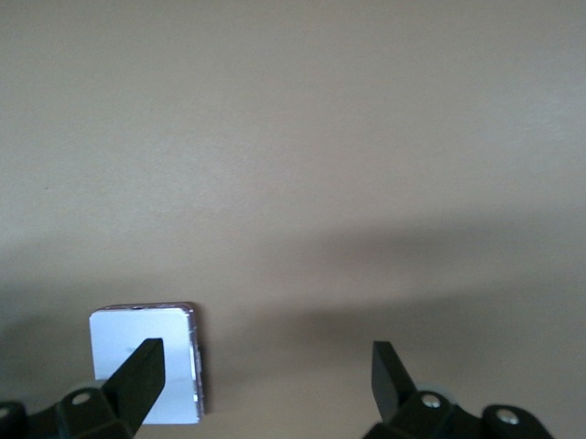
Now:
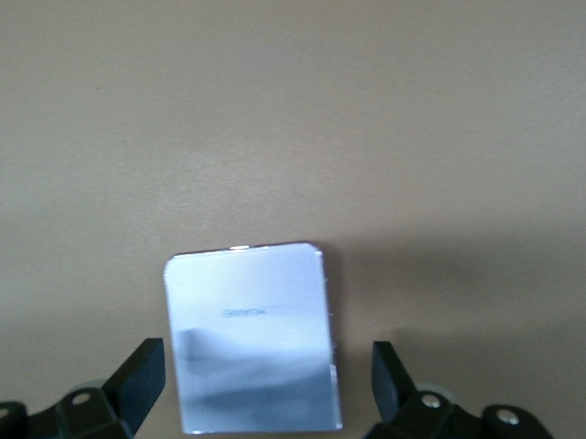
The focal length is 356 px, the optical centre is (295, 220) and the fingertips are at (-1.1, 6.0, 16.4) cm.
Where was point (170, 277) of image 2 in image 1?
[93, 325]
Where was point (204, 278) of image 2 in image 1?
[115, 327]
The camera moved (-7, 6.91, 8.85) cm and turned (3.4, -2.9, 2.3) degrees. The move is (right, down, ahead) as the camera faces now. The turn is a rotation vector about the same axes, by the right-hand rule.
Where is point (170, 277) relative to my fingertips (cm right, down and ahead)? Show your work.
In image 1: (93, 325)
Lens distortion: small
Corrected for the turn = (93, 325) rotated by (-3.4, 2.9, -2.3) degrees = (117, 353)
Disparity in y = 353 − 277 = 76 px
Pixels from centre = 353 − 220 = 133 px
Depth = (focal length × move down − pixels from centre × move ahead) ÷ disparity = (356 × 6.91 − 133 × 8.85) ÷ 76 = (2459.96 − 1177.05) ÷ 76 = 1282.91 ÷ 76 = 16.9 cm
Right of the camera = (x − centre x) × depth ÷ focal length = (170 − 295) × 16.9 ÷ 356 = -5.9 cm
Down from the camera = (y − centre y) × depth ÷ focal length = (277 − 220) × 16.9 ÷ 356 = 2.7 cm
From the fingertips = (right, down, depth) − fingertips = (-5.9, 2.7, 16.9) − (-1.1, 6.0, 16.4) = (-4.8, -3.3, 0.5) cm
Between the fingers? no
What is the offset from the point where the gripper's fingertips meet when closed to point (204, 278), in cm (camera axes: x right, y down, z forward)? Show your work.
In image 1: (115, 327)
Lens distortion: small
Corrected for the turn = (115, 327) rotated by (-3.4, 2.9, -2.3) degrees = (139, 354)
Disparity in y = 354 − 278 = 76 px
Pixels from centre = 354 − 220 = 134 px
Depth = (focal length × move down − pixels from centre × move ahead) ÷ disparity = (356 × 6.91 − 134 × 8.85) ÷ 76 = (2459.96 − 1185.9) ÷ 76 = 1274.06 ÷ 76 = 16.8 cm
Right of the camera = (x − centre x) × depth ÷ focal length = (204 − 295) × 16.8 ÷ 356 = -4.3 cm
Down from the camera = (y − centre y) × depth ÷ focal length = (278 − 220) × 16.8 ÷ 356 = 2.7 cm
From the fingertips = (right, down, depth) − fingertips = (-4.3, 2.7, 16.8) − (-1.1, 6.0, 16.4) = (-3.2, -3.3, 0.4) cm
Between the fingers? no
